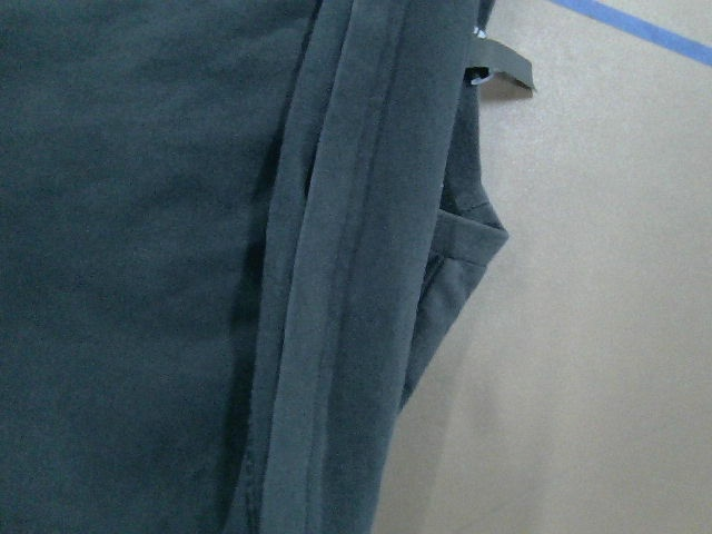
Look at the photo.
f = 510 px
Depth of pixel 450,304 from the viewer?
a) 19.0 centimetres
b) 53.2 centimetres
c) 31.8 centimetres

a

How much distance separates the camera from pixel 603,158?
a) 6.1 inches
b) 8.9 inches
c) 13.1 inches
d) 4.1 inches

b

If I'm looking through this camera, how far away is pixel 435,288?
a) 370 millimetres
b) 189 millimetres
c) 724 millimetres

b

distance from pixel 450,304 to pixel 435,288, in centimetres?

0.8 centimetres

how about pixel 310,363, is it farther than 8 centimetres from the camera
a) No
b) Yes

b

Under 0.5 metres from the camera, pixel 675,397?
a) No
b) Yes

b

